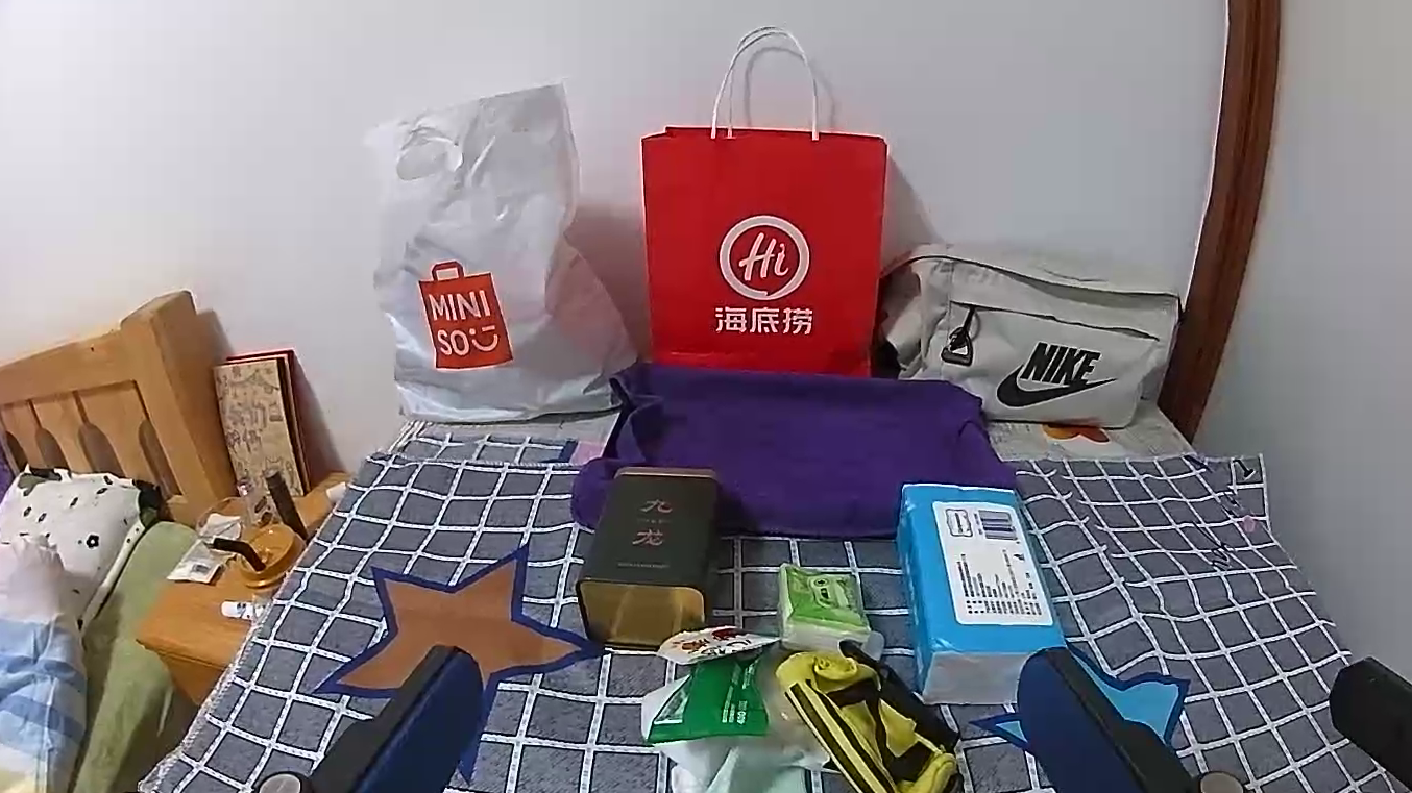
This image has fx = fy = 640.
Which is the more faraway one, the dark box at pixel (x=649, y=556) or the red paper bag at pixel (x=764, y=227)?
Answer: red paper bag
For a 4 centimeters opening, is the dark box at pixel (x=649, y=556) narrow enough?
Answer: No
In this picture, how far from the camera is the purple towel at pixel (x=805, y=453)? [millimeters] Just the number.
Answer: 589
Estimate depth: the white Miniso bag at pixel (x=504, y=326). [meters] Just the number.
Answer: 0.536
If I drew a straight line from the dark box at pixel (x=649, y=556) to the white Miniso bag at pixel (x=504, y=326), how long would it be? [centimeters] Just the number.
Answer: 28.4
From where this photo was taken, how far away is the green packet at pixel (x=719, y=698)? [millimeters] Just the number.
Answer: 297
